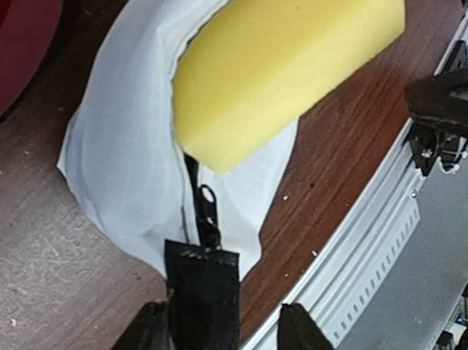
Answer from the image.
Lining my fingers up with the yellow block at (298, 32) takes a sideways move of two centimetres to the right.
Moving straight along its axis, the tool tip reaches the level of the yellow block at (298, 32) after five centimetres.
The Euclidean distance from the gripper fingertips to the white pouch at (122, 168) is five centimetres.
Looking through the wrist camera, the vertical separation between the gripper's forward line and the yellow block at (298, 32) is seven centimetres up.
